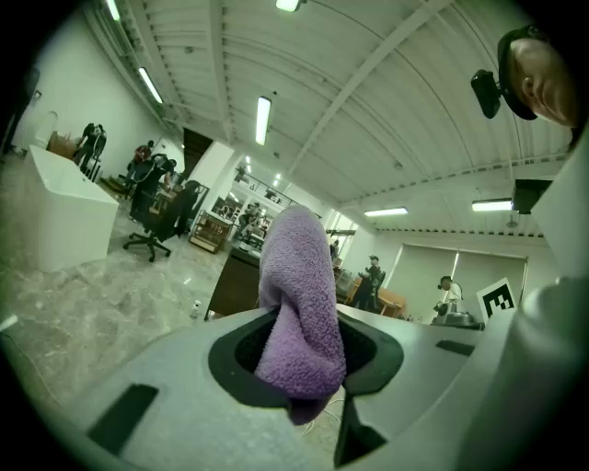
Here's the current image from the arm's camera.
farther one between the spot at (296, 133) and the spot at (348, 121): The spot at (296, 133)
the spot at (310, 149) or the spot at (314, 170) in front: The spot at (310, 149)
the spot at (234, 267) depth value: 110 cm
